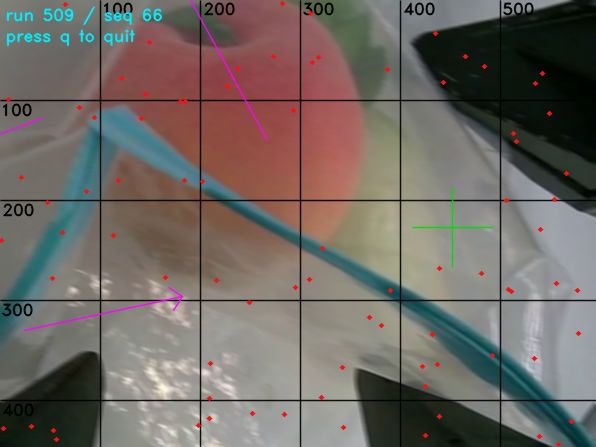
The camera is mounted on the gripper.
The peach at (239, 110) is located 6.7 centimetres from the end effector's fingertips.
